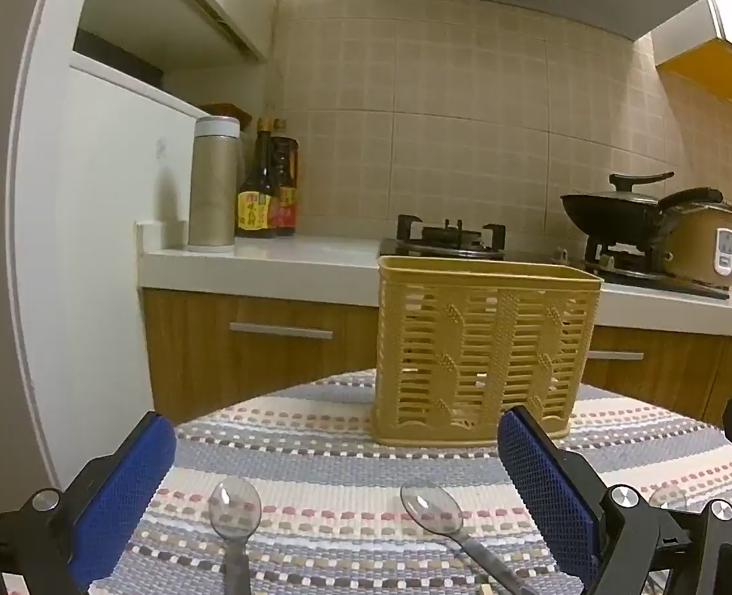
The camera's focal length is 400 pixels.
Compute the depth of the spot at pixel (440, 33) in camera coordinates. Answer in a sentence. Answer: The camera sees the spot at pixel (440, 33) at a depth of 95.2 cm.
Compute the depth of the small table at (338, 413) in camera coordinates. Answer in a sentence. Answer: The camera sees the small table at (338, 413) at a depth of 35.9 cm.
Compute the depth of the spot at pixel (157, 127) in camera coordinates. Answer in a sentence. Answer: The camera sees the spot at pixel (157, 127) at a depth of 51.8 cm.
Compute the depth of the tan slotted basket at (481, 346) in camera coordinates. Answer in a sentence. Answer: The camera sees the tan slotted basket at (481, 346) at a depth of 29.2 cm.
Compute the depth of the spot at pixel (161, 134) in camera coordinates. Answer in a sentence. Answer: The camera sees the spot at pixel (161, 134) at a depth of 53.3 cm.
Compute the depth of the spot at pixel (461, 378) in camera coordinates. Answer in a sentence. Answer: The camera sees the spot at pixel (461, 378) at a depth of 29.9 cm.
